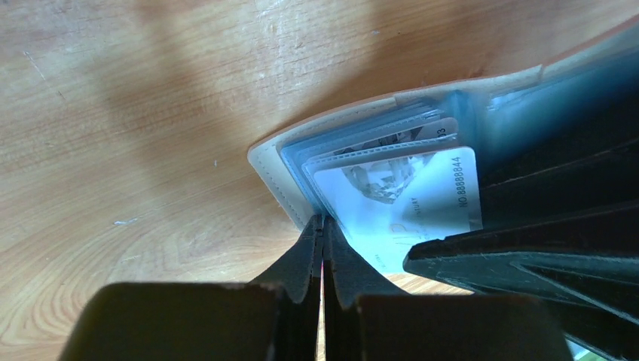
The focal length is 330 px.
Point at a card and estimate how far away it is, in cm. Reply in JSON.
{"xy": [400, 201], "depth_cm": 11.8}
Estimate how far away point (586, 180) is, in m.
0.099
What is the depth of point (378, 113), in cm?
11.6
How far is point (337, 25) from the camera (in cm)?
10.9
